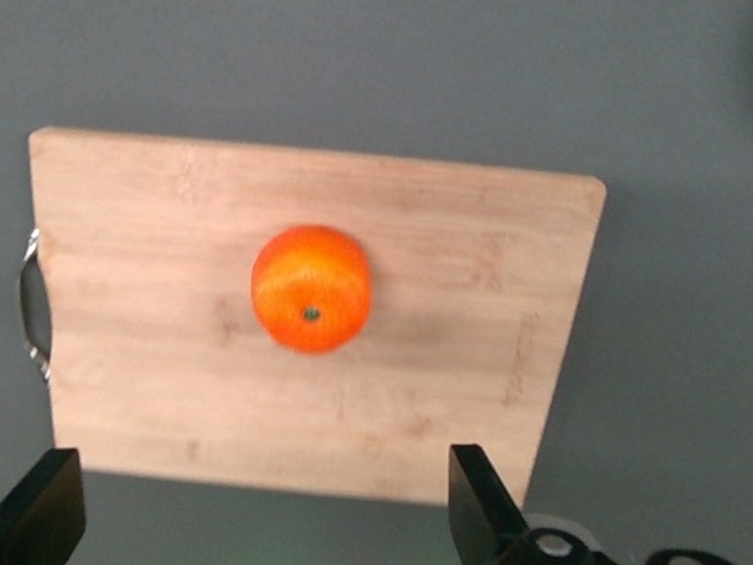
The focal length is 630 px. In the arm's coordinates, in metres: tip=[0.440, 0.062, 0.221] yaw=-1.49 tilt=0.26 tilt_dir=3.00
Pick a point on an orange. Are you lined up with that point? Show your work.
Orange: pixel (311, 274)
Spot straight below the gripper: (305, 259)
Offset right in the image ≈ 0.004 m
Offset up in the image ≈ -0.006 m
Image right, in the arm's axes = (cos(yaw), sin(yaw)) = (cos(-1.49), sin(-1.49)) = (0.081, -0.997)
Image up, in the arm's axes = (-sin(yaw), cos(yaw)) = (0.997, 0.081)
Move = offset right * image right + offset up * image up = 0.004 * (0.081, -0.997) + (-0.006) * (0.997, 0.081) = (-0.006, -0.004) m
Target = tip + move = (0.440, 0.062) + (-0.006, -0.004) = (0.434, 0.058) m
Length of the move = sqrt((-0.006)^2 + (-0.004)^2) = 0.007 m
Lined up (within 0.02 m)? 0.007 < 0.02, so yes
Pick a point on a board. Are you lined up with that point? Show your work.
Board: pixel (170, 384)
Spot straight below the gripper: (305, 259)
Offset right in the image ≈ -0.094 m
Offset up in the image ≈ -0.108 m
Image right, in the arm's axes = (cos(yaw), sin(yaw)) = (cos(-1.49), sin(-1.49)) = (0.081, -0.997)
Image up, in the arm's axes = (-sin(yaw), cos(yaw)) = (0.997, 0.081)
Move = offset right * image right + offset up * image up = -0.094 * (0.081, -0.997) + (-0.108) * (0.997, 0.081) = (-0.115, 0.085) m
Target = tip + move = (0.440, 0.062) + (-0.115, 0.085) = (0.325, 0.147) m
Length of the move = sqrt((-0.115)^2 + 0.085^2) = 0.143 m
Lined up (within 0.02 m)? 0.143 >= 0.02, so no
